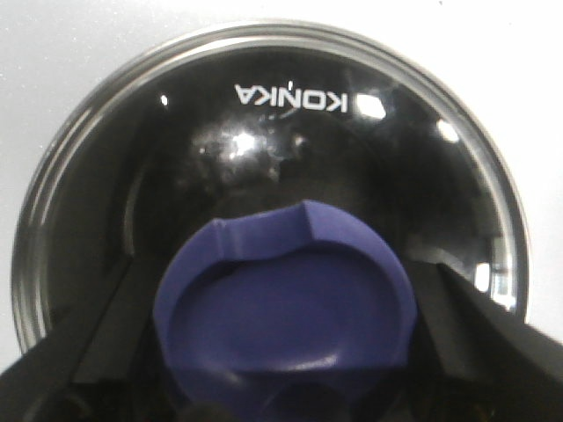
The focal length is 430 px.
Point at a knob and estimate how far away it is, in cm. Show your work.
Pixel: (281, 299)
Edge pixels: (160, 343), (413, 289)
Size in the image = √((413 − 160)² + (343 − 289)²) = 259 px
Actual size ≈ 5.4 cm
Depth = focal length × actual size / size in the image = 430 × 5.4 / 259 = 9.0 cm
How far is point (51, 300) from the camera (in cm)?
14.9
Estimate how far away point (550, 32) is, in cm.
24.1
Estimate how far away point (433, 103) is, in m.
0.146
